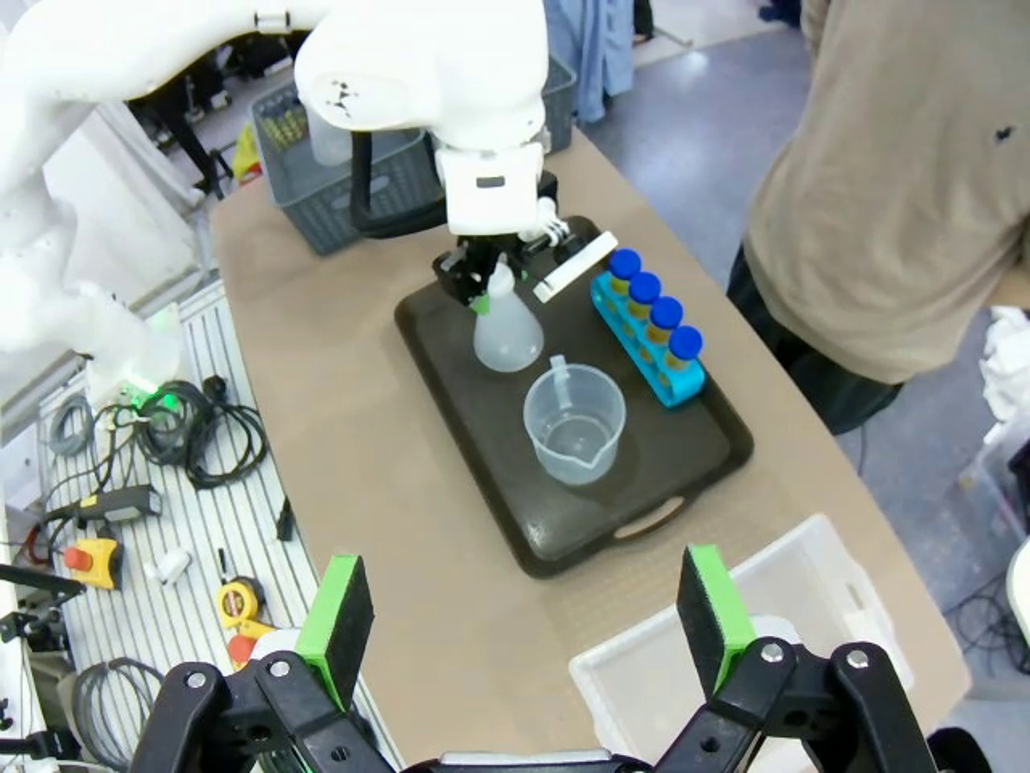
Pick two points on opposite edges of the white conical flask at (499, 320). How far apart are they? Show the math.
True size: about 6.6 cm
Endpoints: (473, 335), (525, 307)
Apparent size = sqrt((525 - 473)^2 + (335 - 307)^2) = 59 px
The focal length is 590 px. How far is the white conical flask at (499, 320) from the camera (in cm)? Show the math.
Distance from the camera = focal length * true size / apparent size = 590 * 6.6 / 59 = 66.0 cm
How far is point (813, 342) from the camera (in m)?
0.704
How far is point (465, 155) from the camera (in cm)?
39.0
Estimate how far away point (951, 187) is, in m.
0.415
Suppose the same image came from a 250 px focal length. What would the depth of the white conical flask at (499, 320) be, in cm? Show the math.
Distance from the camera = focal length * true size / apparent size = 250 * 6.6 / 59 = 28.0 cm
